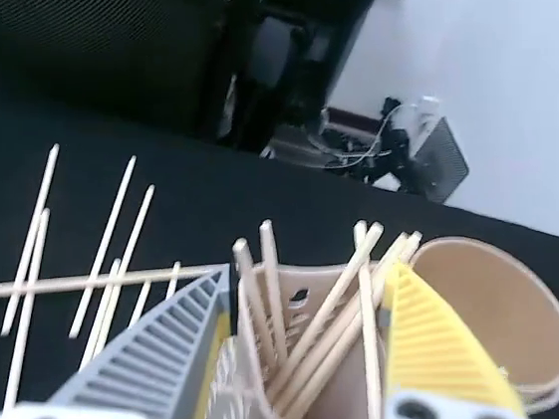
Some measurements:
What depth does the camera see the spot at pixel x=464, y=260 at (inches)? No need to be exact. 9 in
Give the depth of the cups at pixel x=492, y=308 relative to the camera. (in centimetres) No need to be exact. 24 cm
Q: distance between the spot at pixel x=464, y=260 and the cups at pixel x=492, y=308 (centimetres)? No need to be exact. 3 cm
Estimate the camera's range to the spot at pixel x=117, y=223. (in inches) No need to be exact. 16 in
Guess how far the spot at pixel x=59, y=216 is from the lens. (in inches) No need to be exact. 15 in
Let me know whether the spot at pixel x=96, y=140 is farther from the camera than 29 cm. yes
